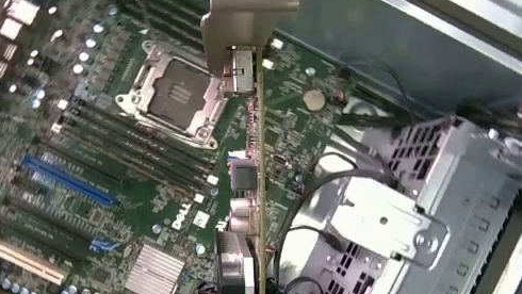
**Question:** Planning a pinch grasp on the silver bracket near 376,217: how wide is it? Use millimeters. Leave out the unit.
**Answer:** 47

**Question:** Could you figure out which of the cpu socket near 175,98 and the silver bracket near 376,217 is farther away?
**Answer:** cpu socket

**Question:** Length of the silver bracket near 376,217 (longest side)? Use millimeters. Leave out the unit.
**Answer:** 84

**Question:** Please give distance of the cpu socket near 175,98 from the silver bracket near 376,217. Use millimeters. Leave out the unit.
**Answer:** 202

